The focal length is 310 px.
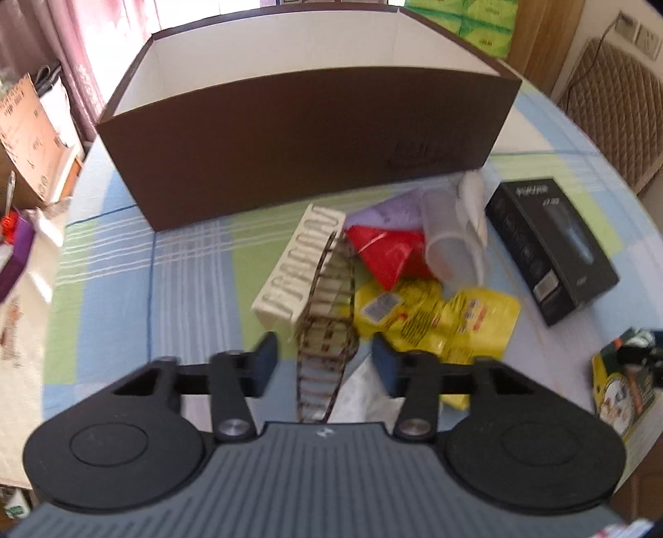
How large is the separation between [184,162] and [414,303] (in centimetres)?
18.8

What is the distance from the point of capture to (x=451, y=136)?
24.7 centimetres

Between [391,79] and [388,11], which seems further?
[388,11]

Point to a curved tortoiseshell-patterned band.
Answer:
(327, 326)

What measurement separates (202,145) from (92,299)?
162mm

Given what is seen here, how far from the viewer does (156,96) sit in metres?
0.283

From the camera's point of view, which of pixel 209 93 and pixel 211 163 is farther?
pixel 211 163

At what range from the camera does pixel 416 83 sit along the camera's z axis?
191 mm

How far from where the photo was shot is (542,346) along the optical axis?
0.195 metres

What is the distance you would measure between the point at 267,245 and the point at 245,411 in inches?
7.29

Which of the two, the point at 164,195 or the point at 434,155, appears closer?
the point at 164,195

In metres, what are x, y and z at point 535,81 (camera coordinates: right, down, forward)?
(0.711, -0.618, 0.729)

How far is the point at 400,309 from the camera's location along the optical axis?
20.1 centimetres

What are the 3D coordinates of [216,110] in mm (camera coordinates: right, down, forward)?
(-69, -97, 169)

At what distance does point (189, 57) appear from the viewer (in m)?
0.309

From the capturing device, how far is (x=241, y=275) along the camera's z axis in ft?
0.748

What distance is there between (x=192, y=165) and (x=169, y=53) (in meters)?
0.246

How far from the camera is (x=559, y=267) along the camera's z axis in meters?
0.183
